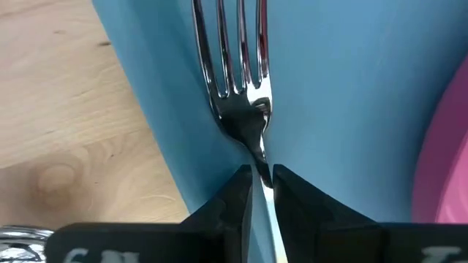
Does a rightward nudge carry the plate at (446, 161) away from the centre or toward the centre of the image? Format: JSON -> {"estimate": "away from the centre"}
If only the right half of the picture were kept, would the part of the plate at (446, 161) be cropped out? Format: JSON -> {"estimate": "no"}
